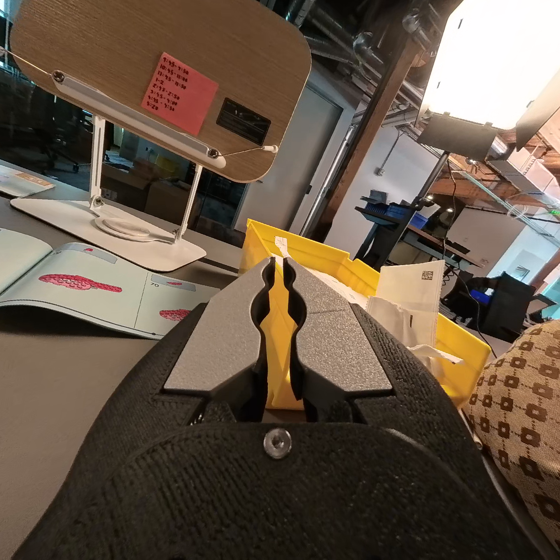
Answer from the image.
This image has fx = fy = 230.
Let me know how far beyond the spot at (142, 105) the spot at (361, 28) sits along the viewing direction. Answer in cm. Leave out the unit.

211

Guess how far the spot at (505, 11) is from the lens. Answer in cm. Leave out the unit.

42

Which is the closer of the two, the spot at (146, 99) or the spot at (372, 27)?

spot at (146, 99)

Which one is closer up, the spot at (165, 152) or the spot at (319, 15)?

spot at (319, 15)

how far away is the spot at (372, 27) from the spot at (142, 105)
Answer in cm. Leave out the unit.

335

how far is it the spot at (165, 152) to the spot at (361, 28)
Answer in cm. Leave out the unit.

305

